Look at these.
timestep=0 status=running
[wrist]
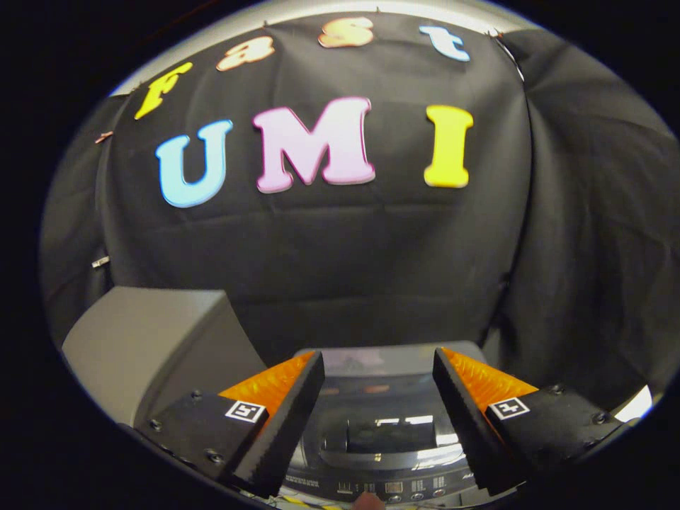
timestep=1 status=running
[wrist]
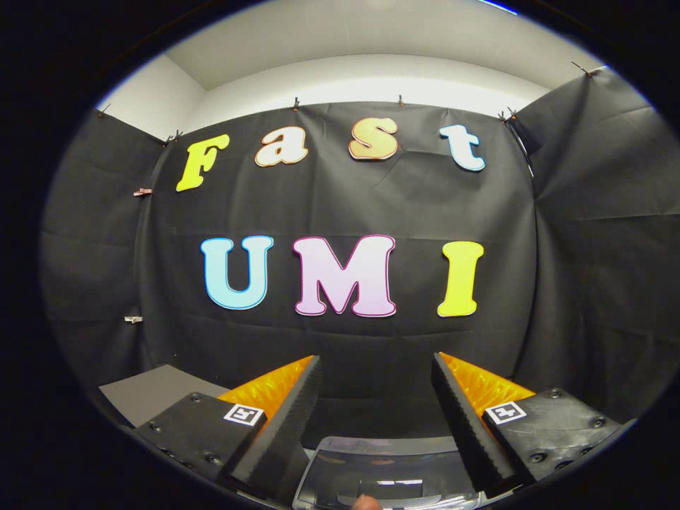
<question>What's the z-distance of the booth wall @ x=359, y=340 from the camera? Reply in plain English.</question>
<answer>Seen from the camera, the booth wall @ x=359, y=340 lies at a depth of 30.4 inches.</answer>
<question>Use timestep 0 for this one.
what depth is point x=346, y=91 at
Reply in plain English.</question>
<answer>The depth of point x=346, y=91 is 20.2 inches.</answer>
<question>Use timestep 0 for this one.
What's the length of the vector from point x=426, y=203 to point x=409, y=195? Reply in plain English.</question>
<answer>The distance from point x=426, y=203 to point x=409, y=195 is 2.3 inches.</answer>
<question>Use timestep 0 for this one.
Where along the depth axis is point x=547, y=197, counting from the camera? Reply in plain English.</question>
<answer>From the look of it, point x=547, y=197 is 21.1 inches from the camera.</answer>
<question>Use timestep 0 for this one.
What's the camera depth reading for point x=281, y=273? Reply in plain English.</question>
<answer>From the lens, point x=281, y=273 is about 29.3 inches away.</answer>
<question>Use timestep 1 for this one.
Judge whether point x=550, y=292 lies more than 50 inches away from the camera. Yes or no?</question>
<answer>No.</answer>
